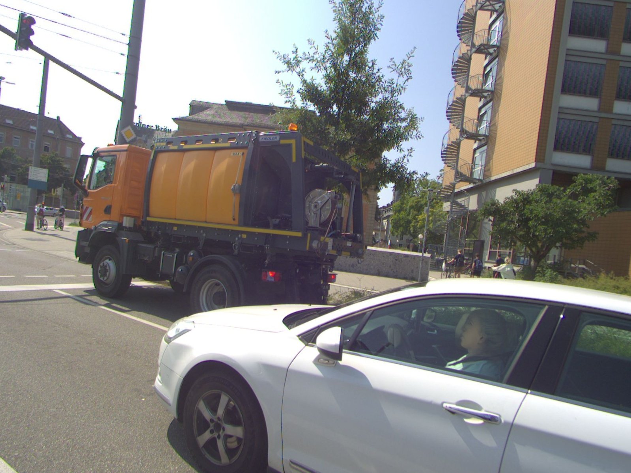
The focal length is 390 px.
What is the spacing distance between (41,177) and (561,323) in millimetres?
28226

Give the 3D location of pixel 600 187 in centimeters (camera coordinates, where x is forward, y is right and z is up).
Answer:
(2052, 1442, 241)

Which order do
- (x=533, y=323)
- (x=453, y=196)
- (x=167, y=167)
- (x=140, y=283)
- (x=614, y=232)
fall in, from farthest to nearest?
(x=453, y=196) → (x=614, y=232) → (x=140, y=283) → (x=167, y=167) → (x=533, y=323)

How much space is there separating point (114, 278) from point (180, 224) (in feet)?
7.00

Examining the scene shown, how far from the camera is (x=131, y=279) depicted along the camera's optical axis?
24.5 feet

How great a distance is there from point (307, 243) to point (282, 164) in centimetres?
167

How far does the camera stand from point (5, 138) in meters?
74.7

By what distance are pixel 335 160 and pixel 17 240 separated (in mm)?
17424

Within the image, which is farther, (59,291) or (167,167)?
(59,291)

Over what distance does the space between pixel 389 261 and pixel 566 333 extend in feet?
57.0

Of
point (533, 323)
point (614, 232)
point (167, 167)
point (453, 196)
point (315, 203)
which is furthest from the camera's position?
point (453, 196)

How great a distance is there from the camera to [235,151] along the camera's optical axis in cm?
612

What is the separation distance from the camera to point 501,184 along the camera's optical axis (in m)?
31.0

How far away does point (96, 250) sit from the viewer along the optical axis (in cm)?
804

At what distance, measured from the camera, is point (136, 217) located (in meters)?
7.83

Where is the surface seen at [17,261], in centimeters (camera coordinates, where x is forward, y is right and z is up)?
(1087, -862, -70)

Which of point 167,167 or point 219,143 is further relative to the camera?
point 167,167

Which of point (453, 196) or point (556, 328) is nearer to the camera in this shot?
point (556, 328)

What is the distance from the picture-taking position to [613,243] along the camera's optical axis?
79.0 feet

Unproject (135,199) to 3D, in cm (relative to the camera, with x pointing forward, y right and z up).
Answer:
(780, -367, 72)

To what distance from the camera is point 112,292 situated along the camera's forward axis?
293 inches

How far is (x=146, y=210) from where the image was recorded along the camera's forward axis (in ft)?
26.2

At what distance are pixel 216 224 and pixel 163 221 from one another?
1.30 metres
